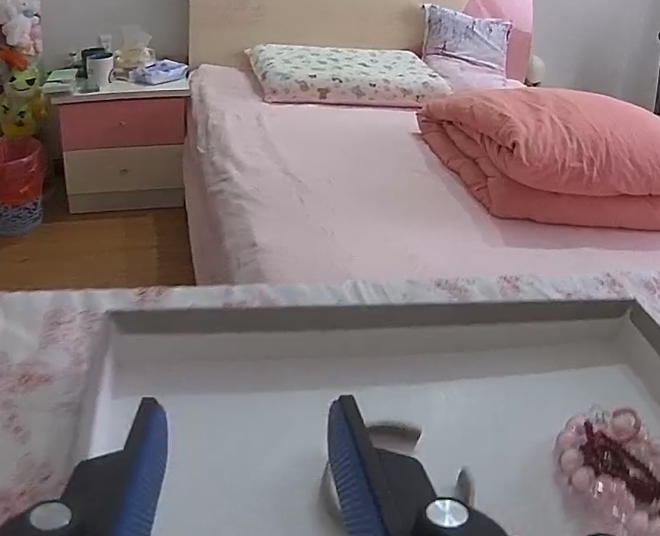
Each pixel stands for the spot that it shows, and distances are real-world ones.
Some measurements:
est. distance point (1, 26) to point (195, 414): 73.4 inches
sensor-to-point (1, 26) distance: 58.4 inches
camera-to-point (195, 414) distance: 9.5 inches
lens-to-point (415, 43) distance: 82.6 inches
